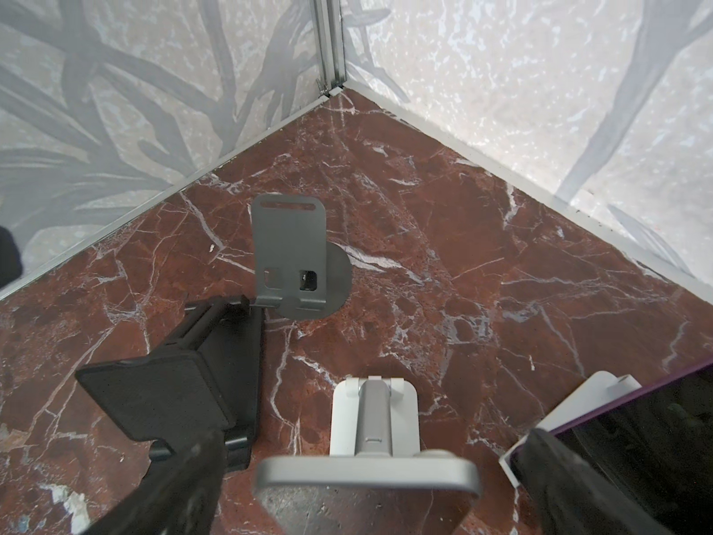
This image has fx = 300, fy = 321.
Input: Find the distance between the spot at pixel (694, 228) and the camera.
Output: About 27 cm
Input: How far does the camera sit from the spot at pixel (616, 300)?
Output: About 27 cm
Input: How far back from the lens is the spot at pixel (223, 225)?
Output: About 34 cm
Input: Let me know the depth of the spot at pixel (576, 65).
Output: About 27 cm
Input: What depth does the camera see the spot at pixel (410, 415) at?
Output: About 23 cm
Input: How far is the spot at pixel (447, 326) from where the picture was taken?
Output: About 27 cm
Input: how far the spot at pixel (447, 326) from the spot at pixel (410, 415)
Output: About 8 cm
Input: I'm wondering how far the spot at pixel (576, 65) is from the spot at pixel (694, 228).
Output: About 18 cm
